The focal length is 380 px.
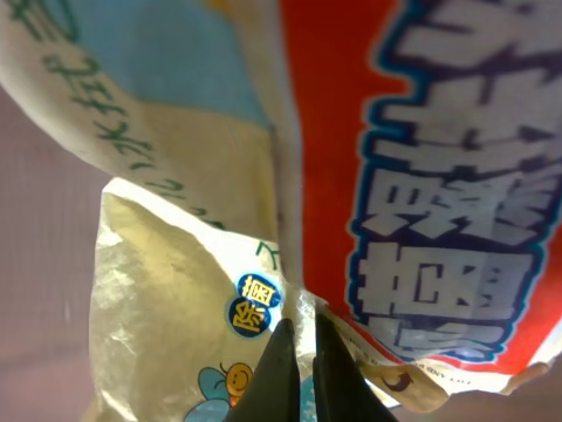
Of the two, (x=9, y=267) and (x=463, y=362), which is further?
(x=9, y=267)

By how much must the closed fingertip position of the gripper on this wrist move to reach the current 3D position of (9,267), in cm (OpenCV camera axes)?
(-10.2, -1.4, 4.6)

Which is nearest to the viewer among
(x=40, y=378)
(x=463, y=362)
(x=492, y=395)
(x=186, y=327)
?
(x=463, y=362)

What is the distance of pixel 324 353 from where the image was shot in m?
0.073

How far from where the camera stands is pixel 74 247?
13.2 cm

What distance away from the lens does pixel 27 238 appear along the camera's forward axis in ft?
0.431

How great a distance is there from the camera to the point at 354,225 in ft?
0.234

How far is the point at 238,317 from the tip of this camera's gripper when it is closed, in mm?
25

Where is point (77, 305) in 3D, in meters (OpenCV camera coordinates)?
(-0.080, 0.037, 0.151)

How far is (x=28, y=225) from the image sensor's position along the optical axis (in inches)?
5.04

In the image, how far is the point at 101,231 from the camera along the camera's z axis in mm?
117

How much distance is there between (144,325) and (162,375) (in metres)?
0.018

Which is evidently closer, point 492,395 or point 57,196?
point 57,196

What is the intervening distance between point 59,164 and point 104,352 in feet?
0.208

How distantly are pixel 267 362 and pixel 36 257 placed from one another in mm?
107

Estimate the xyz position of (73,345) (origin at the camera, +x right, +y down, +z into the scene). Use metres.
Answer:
(-0.090, 0.058, 0.168)

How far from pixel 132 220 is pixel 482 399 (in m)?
0.167

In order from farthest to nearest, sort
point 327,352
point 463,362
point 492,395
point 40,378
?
point 40,378 > point 492,395 > point 463,362 > point 327,352

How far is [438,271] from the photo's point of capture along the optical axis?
0.244ft

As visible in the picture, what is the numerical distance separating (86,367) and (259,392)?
15.1 centimetres

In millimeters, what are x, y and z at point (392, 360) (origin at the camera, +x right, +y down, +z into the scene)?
(29, 38, 96)

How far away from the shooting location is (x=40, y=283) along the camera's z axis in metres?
0.145

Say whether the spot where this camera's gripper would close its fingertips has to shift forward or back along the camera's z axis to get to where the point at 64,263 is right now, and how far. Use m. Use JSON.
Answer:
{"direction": "forward", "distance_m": 0.043}

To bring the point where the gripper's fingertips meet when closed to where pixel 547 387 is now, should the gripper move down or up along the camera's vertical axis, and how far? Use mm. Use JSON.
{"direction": "down", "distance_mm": 41}

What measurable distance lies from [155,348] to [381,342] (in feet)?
0.237

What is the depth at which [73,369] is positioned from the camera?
0.593 ft

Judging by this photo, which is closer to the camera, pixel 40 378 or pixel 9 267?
pixel 9 267
